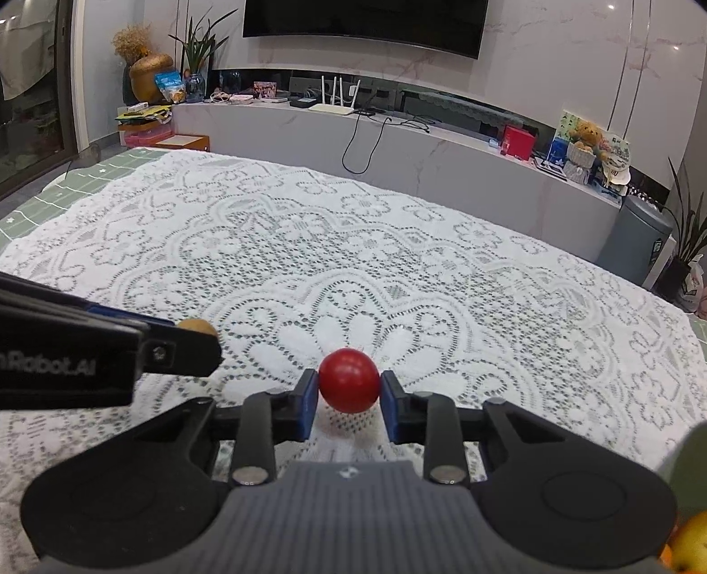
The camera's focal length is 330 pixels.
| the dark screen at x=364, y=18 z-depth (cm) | 117.8 |
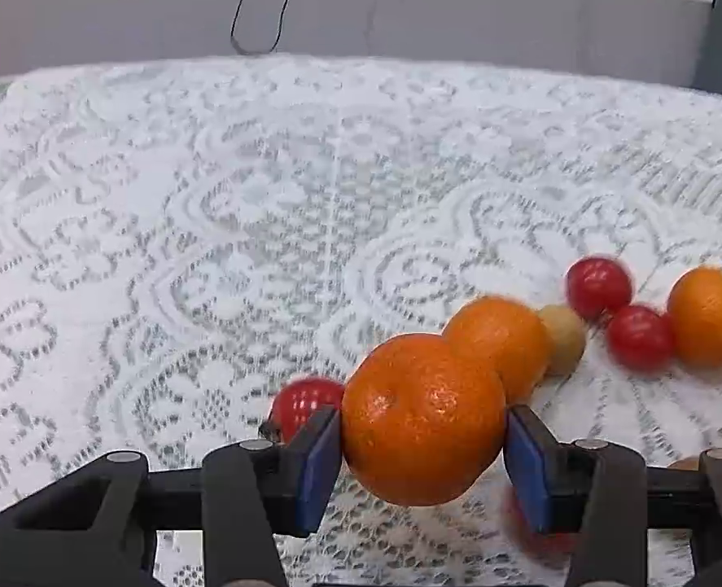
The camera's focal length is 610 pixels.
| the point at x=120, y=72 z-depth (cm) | 50.2 |
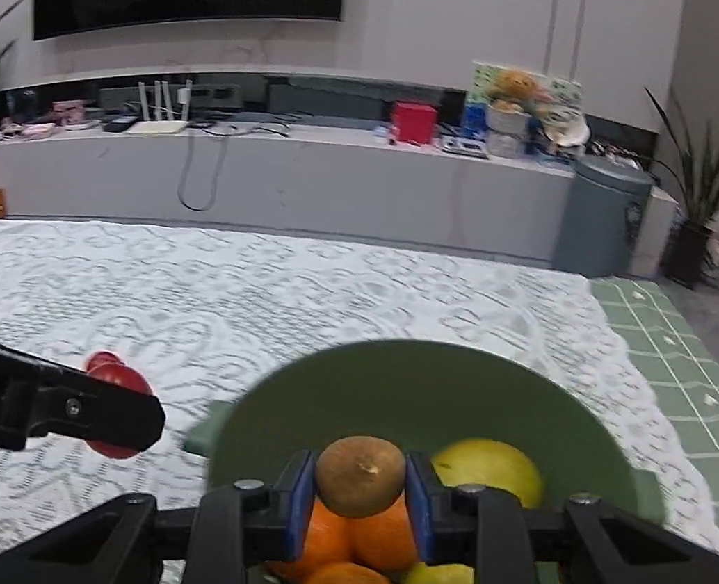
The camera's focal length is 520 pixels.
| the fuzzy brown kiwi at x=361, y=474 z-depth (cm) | 12.8 |
